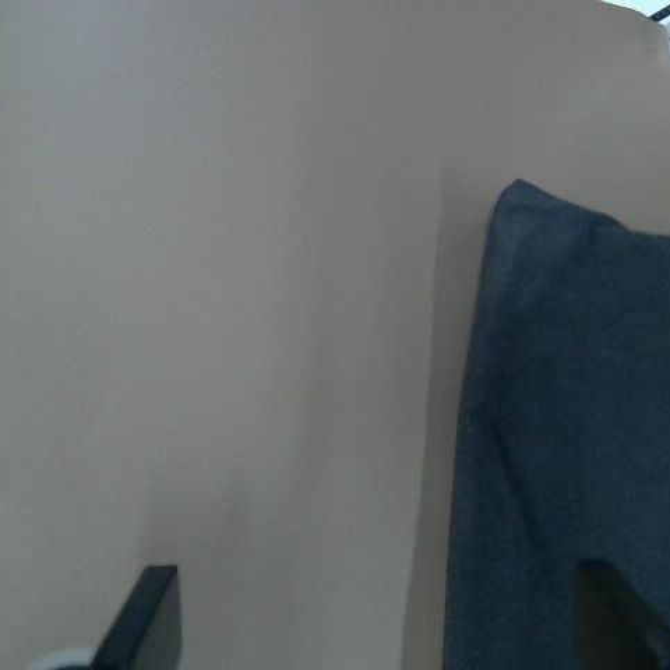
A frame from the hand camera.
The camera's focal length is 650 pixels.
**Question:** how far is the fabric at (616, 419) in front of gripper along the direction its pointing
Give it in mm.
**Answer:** Around 114 millimetres

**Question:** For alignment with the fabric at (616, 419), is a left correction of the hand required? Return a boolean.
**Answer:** False

